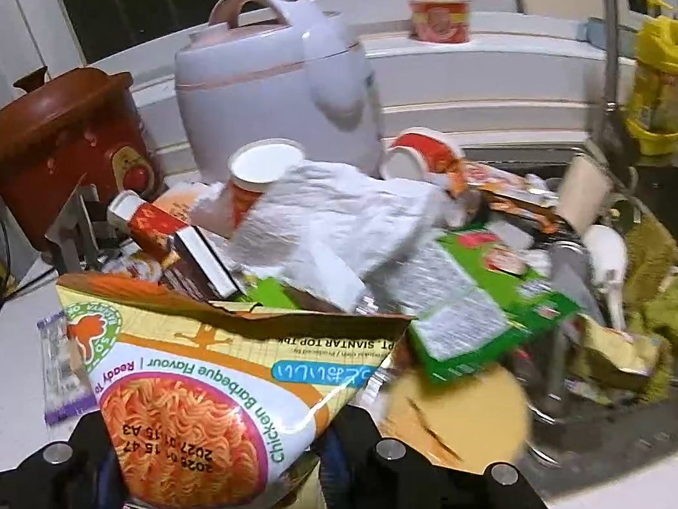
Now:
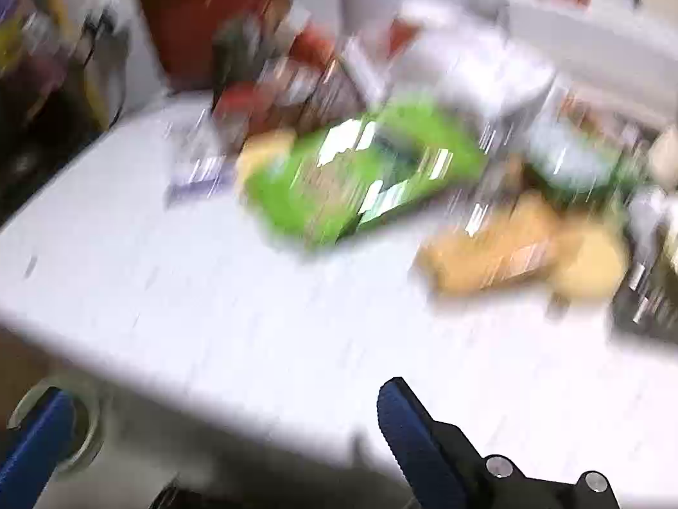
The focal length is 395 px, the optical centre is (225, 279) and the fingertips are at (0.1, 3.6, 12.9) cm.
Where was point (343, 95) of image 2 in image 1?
[190, 285]
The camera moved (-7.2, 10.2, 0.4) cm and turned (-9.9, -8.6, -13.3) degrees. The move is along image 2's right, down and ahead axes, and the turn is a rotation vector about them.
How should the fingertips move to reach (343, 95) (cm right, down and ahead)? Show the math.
Match in image 1: (190, 285)
Lens distortion: too large to triangulate
Depth ≈ 26.7 cm
Right of the camera ≈ 9.0 cm
Down from the camera ≈ -14.0 cm
Offset = (right, down, depth) − fingertips = (9.0, -14.0, 26.7) − (0.1, 3.6, 12.9) = (8.9, -17.6, 13.8) cm
Between the fingers? no
